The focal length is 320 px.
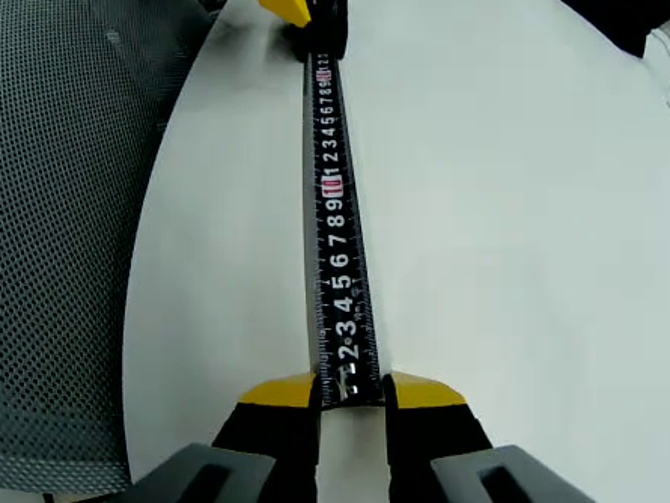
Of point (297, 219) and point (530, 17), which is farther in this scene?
point (530, 17)

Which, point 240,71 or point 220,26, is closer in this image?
point 240,71

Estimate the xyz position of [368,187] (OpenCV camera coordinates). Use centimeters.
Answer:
(1.8, -3.5, 17.0)

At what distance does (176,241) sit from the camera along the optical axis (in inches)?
6.42

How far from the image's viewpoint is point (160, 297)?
0.150 metres

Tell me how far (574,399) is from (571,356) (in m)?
0.024

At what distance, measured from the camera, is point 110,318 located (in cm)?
15.7

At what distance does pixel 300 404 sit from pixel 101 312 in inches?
5.76

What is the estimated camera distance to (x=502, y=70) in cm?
21.5

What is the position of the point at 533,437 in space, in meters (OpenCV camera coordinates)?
(0.093, 0.091, 0.112)

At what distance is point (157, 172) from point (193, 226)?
0.057m

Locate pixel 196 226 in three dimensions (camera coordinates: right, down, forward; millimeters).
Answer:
(-77, -13, 166)

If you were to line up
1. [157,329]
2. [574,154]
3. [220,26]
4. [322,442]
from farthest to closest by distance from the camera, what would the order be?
1. [220,26]
2. [574,154]
3. [157,329]
4. [322,442]

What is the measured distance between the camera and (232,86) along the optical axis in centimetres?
21.7

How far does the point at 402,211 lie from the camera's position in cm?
16.3

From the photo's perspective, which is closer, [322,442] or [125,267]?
[322,442]

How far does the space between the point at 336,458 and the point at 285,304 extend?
0.245 ft

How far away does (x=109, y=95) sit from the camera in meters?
0.174

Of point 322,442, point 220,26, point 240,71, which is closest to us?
point 322,442

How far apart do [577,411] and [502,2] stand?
46.4 cm

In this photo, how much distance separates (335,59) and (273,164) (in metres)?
0.103

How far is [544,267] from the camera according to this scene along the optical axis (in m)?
0.146

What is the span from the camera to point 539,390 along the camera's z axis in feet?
0.397
